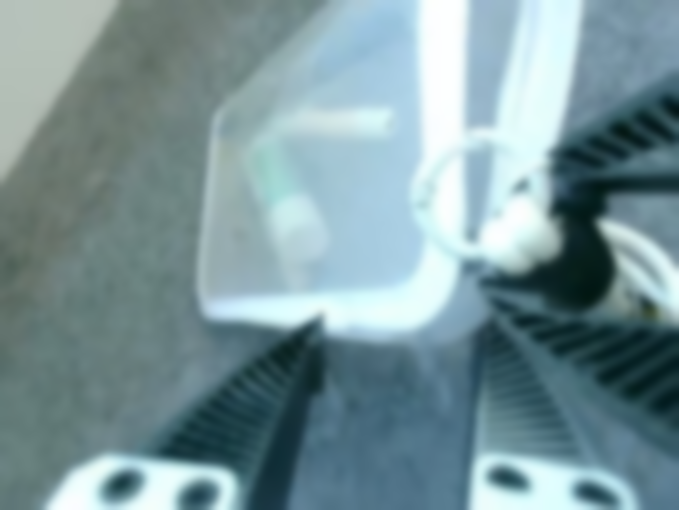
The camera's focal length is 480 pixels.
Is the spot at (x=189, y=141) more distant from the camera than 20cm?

yes

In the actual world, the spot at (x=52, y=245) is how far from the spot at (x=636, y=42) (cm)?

Looks like 36.4cm.

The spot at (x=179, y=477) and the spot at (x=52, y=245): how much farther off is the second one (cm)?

The spot at (x=52, y=245) is 24.2cm farther back.

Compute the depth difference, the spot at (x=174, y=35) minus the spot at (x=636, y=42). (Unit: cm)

By about 9.5cm.

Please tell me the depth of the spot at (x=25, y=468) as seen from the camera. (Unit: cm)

28.7cm.

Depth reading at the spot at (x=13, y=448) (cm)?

Somewhere near 29.3cm.

